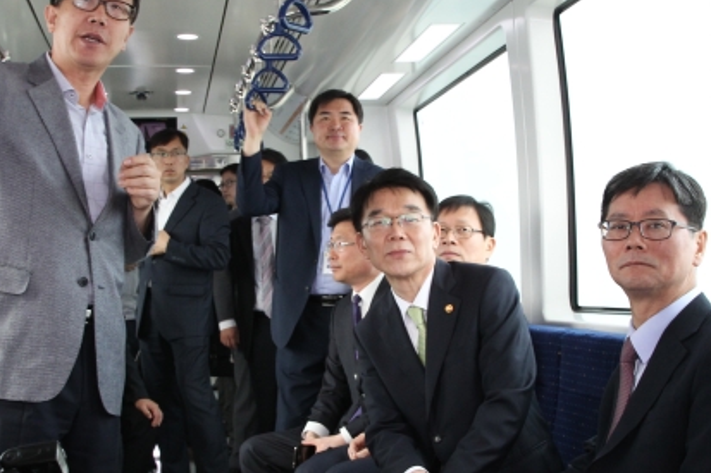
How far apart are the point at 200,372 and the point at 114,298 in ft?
9.96

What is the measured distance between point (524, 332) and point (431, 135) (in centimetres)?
454

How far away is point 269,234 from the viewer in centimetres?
601

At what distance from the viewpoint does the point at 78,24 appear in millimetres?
2660

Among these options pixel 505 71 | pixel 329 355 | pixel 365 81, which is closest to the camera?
pixel 329 355

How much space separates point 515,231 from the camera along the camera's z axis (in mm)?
5842

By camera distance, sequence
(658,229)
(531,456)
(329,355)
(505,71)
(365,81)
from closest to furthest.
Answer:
(658,229), (531,456), (329,355), (505,71), (365,81)

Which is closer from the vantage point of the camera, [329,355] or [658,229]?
[658,229]

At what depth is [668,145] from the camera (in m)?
4.08

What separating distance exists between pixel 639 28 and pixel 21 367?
2.96 metres

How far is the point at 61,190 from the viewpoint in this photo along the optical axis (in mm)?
2574

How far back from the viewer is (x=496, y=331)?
10.2 feet

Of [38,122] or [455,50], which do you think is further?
[455,50]

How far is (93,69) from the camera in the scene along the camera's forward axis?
8.83 ft

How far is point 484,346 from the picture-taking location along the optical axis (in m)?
3.10

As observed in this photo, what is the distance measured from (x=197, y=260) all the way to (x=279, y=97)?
288cm

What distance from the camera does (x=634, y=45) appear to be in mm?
4340

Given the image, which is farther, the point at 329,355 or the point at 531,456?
the point at 329,355

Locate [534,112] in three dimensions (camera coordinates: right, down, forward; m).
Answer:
(0.88, -0.61, 5.03)

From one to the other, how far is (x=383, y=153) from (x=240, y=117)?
3.83ft

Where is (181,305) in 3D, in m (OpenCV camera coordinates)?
(-0.97, 0.39, 5.69)

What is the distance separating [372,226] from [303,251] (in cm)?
161

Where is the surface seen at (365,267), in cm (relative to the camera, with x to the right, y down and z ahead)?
(4, 13, 426)
